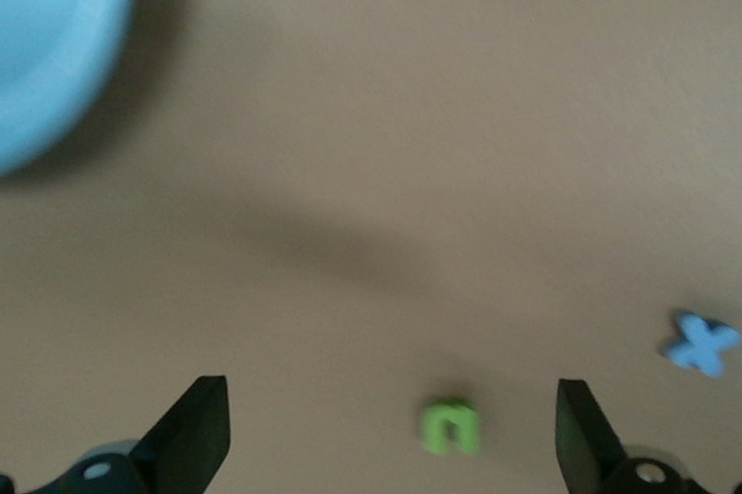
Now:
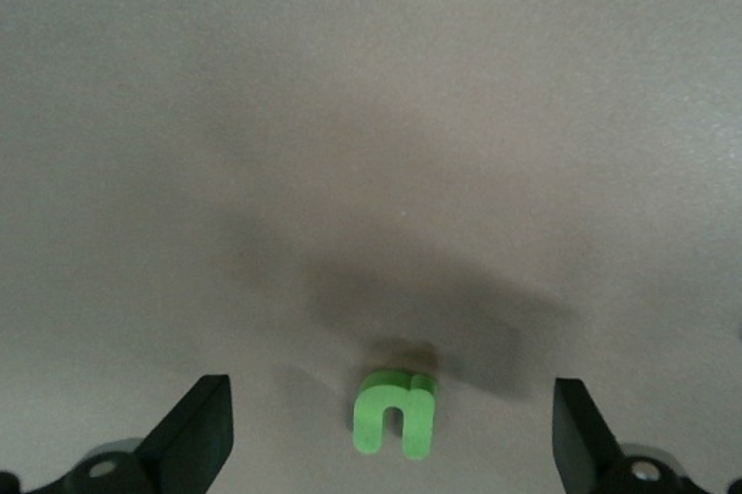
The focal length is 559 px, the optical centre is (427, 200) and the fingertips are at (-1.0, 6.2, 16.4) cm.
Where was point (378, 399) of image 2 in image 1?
[434, 415]
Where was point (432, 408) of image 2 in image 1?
[473, 418]
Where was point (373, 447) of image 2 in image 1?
[438, 450]
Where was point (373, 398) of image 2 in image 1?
[430, 415]
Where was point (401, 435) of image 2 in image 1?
[456, 440]
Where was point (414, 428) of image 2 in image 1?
[464, 433]
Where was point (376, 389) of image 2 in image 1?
[431, 409]
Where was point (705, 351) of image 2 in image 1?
[634, 357]
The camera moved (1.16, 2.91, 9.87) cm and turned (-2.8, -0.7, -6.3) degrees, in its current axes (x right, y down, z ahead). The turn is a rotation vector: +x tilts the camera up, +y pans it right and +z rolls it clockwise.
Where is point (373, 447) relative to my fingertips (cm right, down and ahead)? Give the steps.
Same point in image 1: (438, 450)
Lens distortion: small
With the camera's turn undone = (438, 450) rotated by (2.8, 0.7, 6.3) degrees = (419, 418)
Parallax in x = 419 - 373 = 46 px
Pixels from centre = 419 - 427 = -8 px
Depth = (focal length * move right - pixels from centre * move ahead) / parallax = (559 * 1.16 - (-8) * 9.87) / 46 = (648.44 - (-78.96)) / 46 = 727.4 / 46 = 15.8 cm
Right of the camera = (x - centre x) * depth / focal length = (373 - 427) * 15.8 / 559 = -1.5 cm
Down from the camera = (y - centre y) * depth / focal length = (447 - 200) * 15.8 / 559 = 7.0 cm
From the fingertips = (right, down, depth) - fingertips = (-1.5, 7.0, 15.8) - (-1.0, 6.2, 16.4) = (-0.5, 0.8, -0.6) cm
Would closing now pinch that exact spot? yes
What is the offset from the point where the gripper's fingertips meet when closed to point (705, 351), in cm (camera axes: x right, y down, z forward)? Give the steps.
Same point in image 1: (634, 357)
Lens distortion: small
With the camera's turn undone = (634, 357) rotated by (2.8, 0.7, 6.3) degrees = (622, 350)
Parallax in x = 622 - 705 = -83 px
Pixels from centre = 622 - 427 = 195 px
Depth = (focal length * move right - pixels from centre * move ahead) / parallax = (559 * 1.16 - 195 * 9.87) / (-83) = (648.44 - 1924.65) / (-83) = -1276.21 / (-83) = 15.4 cm
Right of the camera = (x - centre x) * depth / focal length = (705 - 427) * 15.4 / 559 = 7.7 cm
Down from the camera = (y - centre y) * depth / focal length = (351 - 200) * 15.4 / 559 = 4.2 cm
From the fingertips = (right, down, depth) - fingertips = (7.7, 4.2, 15.4) - (-1.0, 6.2, 16.4) = (8.7, -2.0, -1.0) cm
Would closing now pinch that exact spot? no
